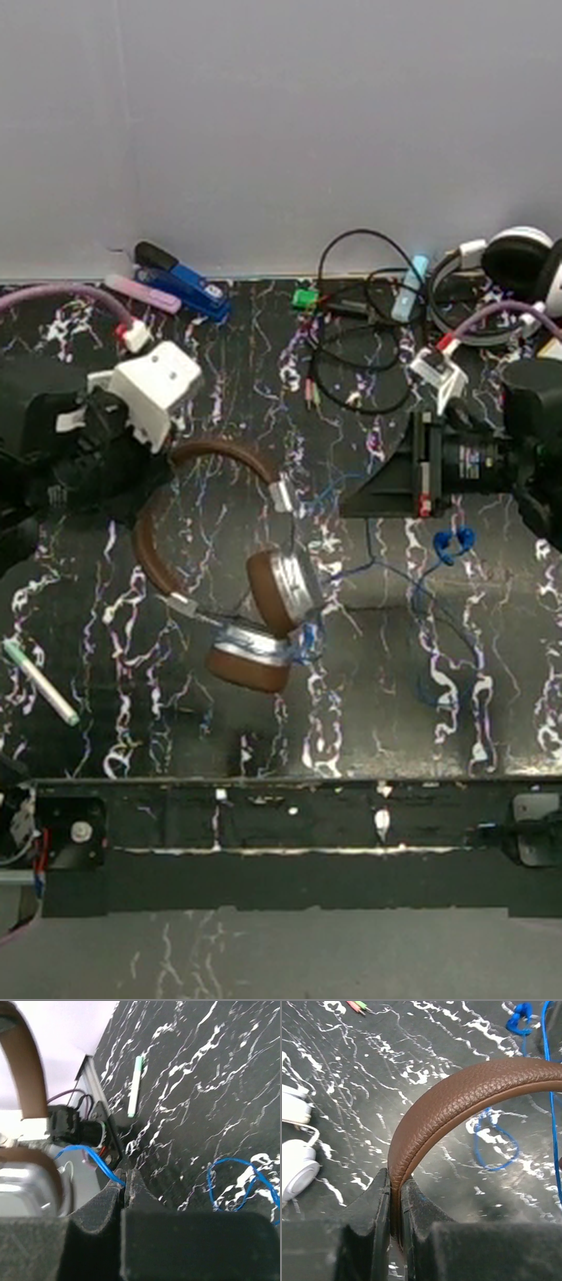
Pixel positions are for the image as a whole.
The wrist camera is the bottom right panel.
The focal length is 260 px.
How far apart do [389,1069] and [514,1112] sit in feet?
0.687

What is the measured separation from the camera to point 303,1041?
1.408ft

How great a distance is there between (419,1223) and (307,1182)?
1.151ft

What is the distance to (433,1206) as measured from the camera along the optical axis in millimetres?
89

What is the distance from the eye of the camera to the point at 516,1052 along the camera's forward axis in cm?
42.4

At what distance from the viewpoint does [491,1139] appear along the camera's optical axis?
404mm

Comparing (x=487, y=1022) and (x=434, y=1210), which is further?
(x=487, y=1022)

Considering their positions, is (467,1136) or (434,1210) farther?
(467,1136)

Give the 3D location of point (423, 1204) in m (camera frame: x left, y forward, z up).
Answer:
(-0.001, 0.090, -0.022)

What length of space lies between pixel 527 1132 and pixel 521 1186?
0.268 feet

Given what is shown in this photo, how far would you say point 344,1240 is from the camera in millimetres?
36

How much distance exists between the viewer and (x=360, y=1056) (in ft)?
1.393

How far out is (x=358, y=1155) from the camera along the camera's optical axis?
0.400 m

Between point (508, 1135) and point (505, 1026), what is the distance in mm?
180

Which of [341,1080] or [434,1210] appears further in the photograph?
[341,1080]

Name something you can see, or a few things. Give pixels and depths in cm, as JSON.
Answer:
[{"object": "brown headphones", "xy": [462, 1093], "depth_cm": 10.7}]

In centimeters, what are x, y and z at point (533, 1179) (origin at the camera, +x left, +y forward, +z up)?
(-16.4, 39.5, -5.7)

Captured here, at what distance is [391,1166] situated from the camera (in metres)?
0.120
